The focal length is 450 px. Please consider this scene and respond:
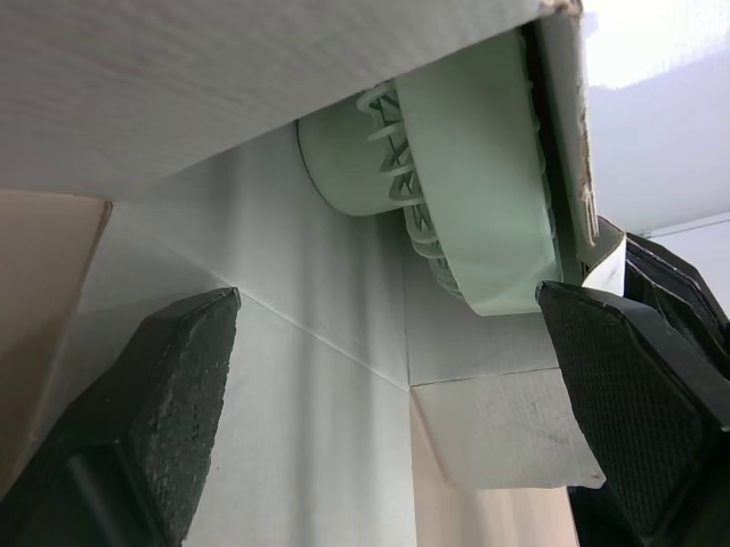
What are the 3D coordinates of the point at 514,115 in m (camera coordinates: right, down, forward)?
(0.029, -0.031, 0.087)

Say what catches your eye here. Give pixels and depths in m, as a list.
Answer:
- pale green fan (468,217): 0.102 m

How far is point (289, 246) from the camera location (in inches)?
5.58

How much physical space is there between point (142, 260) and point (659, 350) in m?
0.093

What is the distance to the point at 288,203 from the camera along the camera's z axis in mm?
147

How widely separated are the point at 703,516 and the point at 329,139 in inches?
5.27

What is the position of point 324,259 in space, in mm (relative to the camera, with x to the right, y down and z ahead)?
(-15, -5, 161)

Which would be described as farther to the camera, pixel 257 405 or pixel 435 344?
pixel 435 344

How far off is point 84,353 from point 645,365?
90 millimetres

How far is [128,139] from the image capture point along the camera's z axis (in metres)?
0.061

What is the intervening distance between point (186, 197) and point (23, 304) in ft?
0.143

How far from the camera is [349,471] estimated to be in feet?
0.487

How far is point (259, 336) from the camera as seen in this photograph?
12.0 cm

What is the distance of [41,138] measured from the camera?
5.7 centimetres

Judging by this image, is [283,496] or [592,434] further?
[283,496]

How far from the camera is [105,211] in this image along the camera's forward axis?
85mm

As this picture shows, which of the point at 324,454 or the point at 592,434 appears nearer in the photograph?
the point at 592,434

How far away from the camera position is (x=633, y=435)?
6.9cm
